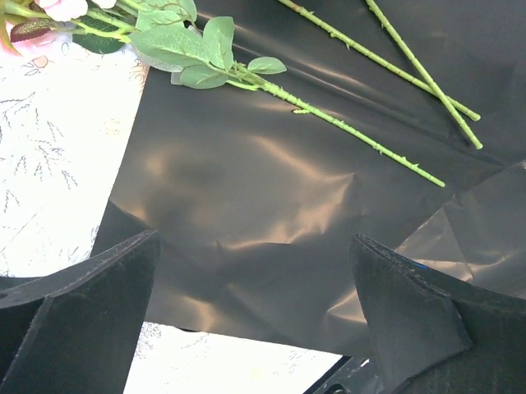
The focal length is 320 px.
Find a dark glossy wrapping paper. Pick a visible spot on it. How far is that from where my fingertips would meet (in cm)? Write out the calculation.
Where the fingertips would meet: at (253, 239), depth ≈ 14.9 cm
Dark glossy wrapping paper: at (256, 192), depth ≈ 30.2 cm
Ahead = object depth - fingertip depth = 30.2 - 14.9 = 15.3 cm
Right of the fingertips ≈ 0.2 cm
Down from the fingertips ≈ -2.5 cm
Straight-line distance = √(ahead² + right² + down²) = √(15.3² + 0.2² + (-2.5)²) = 15.5 cm
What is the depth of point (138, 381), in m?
0.314
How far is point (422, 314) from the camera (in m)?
0.084
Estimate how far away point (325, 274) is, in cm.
32.8
